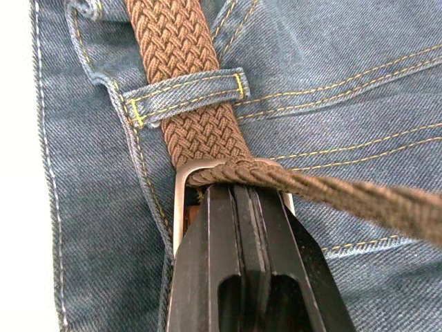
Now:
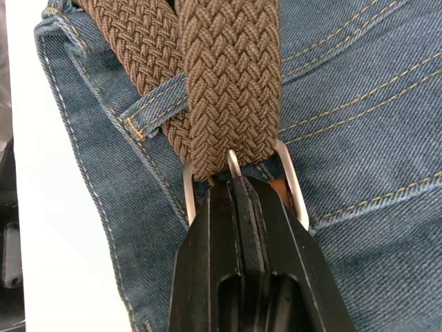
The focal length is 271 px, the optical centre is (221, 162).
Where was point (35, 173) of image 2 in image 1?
out of view
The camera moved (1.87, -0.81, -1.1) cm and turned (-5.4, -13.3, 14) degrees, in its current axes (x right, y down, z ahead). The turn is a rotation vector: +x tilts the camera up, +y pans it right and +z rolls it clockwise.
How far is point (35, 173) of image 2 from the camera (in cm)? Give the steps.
Match in image 1: out of view, so can't triangulate
Estimated depth ≈ 16.1 cm
